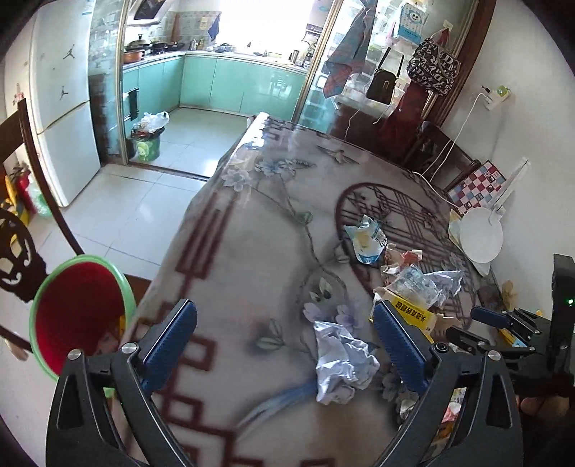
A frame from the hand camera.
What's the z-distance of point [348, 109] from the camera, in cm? ~103 centimeters
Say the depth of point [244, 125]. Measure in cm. ~222 centimeters
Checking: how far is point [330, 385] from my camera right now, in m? ~0.18 meters
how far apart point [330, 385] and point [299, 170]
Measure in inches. ~16 inches
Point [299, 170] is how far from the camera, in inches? ~19 inches
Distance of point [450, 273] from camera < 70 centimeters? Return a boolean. true
